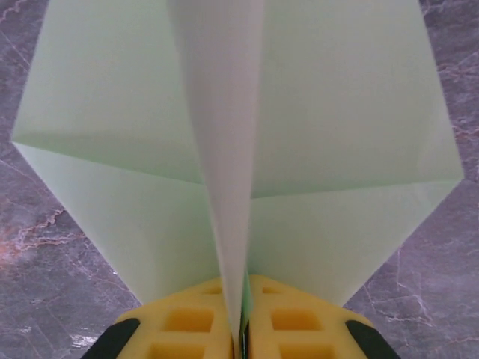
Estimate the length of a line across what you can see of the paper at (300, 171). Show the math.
Actual span ≈ 12.6 cm
Edge pixels: (37, 171), (461, 171)
Apparent span = 461 - 37 = 424 px
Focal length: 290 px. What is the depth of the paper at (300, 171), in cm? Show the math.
Depth = focal length · actual span / apparent span = 290 · 12.6 / 424 = 8.6 cm
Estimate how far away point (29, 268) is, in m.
0.10
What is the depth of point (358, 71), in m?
0.08
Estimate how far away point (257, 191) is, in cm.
8.6
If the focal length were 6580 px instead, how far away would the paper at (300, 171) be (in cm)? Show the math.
Depth = focal length · actual span / apparent span = 6580 · 12.6 / 424 = 195.5 cm
